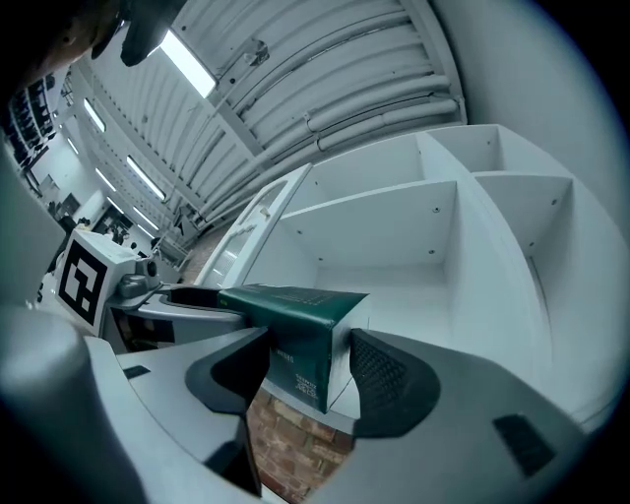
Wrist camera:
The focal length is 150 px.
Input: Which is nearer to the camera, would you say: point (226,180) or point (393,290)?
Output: point (393,290)
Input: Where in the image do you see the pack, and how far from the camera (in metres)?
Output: (300,340), 0.079 m
